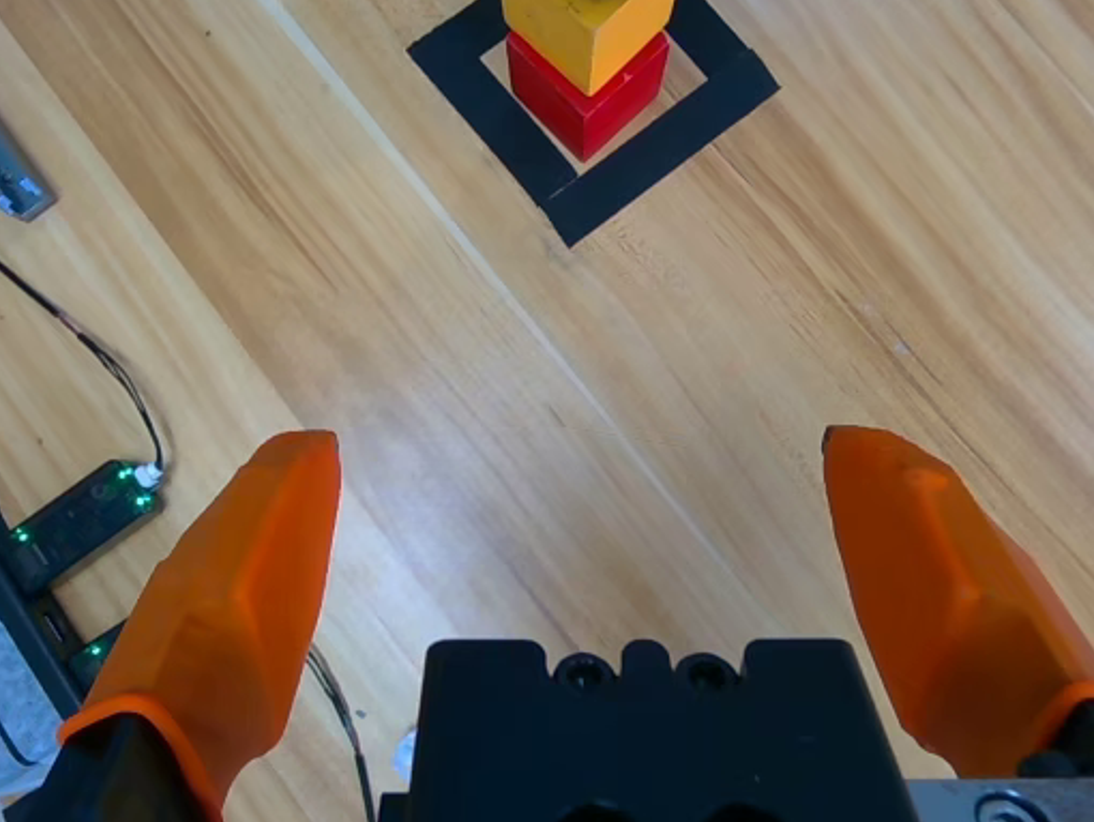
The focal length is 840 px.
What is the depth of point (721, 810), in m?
0.068
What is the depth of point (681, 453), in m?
0.308
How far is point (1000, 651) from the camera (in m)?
0.099
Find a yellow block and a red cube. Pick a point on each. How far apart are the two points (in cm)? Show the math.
Yellow block: at (588, 33), depth ≈ 24.5 cm
Red cube: at (584, 123), depth ≈ 29.2 cm
Difference in the image plane ≈ 1.0 cm
Depth difference = 29.2 - 24.5 = 4.7 cm
Distance = √(difference in the image plane² + depth difference²) = √(1.0² + 4.7²) = 4.8 cm
